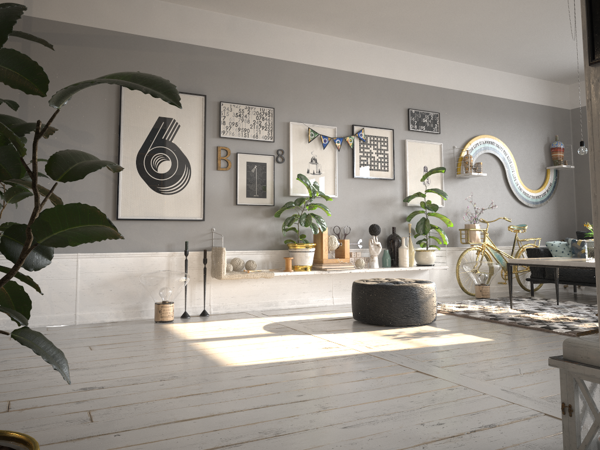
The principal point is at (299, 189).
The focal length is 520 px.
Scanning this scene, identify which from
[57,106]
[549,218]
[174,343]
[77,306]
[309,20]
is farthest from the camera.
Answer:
[549,218]

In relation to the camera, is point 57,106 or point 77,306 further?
point 77,306

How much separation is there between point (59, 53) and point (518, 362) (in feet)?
14.1

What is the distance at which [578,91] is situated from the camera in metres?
7.69

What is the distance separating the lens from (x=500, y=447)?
179 centimetres

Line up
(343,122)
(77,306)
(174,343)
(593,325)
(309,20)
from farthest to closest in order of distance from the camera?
(343,122)
(309,20)
(77,306)
(593,325)
(174,343)

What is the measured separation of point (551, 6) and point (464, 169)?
2147 mm

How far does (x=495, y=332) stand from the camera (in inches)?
155

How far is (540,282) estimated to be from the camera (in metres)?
6.21

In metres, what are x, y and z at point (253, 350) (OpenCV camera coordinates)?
(-0.30, 1.04, 3.35)

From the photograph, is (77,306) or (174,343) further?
(77,306)

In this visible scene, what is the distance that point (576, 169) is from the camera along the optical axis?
7659mm

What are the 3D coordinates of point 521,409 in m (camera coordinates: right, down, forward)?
(0.93, 0.92, 2.17)

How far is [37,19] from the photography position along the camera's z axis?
447cm

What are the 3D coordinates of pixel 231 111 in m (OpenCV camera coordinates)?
(-0.69, -0.79, 5.22)

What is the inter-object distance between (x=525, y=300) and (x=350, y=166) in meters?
2.46

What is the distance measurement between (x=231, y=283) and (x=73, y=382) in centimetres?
251

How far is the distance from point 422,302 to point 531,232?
12.1ft

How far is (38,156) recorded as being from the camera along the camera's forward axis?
4383mm

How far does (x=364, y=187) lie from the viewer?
592cm

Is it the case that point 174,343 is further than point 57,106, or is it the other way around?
point 174,343

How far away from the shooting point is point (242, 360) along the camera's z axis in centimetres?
306

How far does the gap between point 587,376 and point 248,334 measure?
265 centimetres
